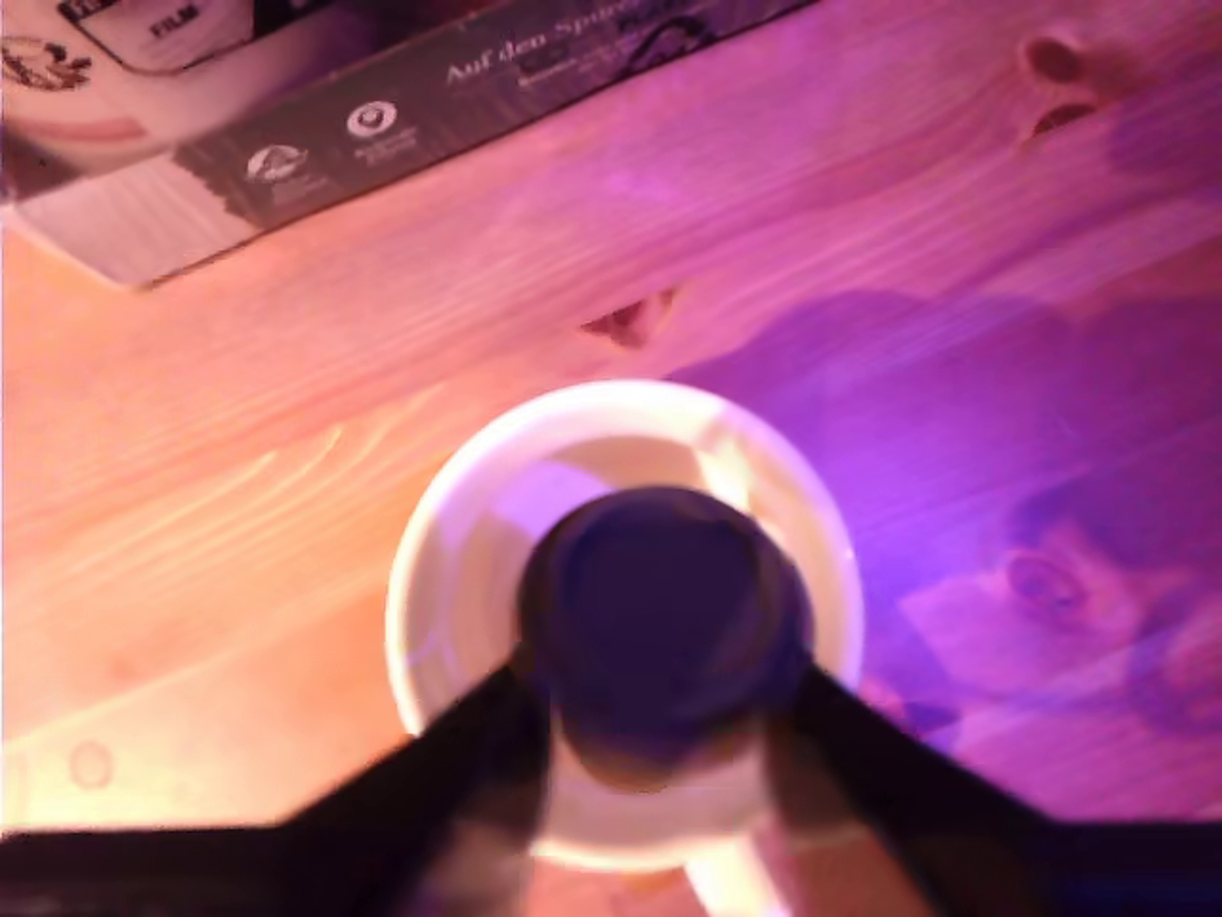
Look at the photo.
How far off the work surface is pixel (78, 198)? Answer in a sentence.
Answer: Its height is 5.0 cm.
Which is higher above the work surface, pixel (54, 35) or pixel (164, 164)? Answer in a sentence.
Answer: Pixel (54, 35) is higher.
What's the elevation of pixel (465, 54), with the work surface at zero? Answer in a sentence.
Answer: Its height is 4.5 cm.
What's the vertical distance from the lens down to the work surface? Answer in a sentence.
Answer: It's 23.9 cm up.
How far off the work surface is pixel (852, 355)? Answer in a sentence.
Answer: It's 0.0 cm up.
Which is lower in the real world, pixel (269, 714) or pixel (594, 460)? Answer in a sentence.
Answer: It's pixel (269, 714).
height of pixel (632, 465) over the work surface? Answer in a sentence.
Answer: It's 8.0 cm up.
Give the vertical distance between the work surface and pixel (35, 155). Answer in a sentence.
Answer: It's 6.1 cm up.
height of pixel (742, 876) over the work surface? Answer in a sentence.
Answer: Its height is 8.4 cm.
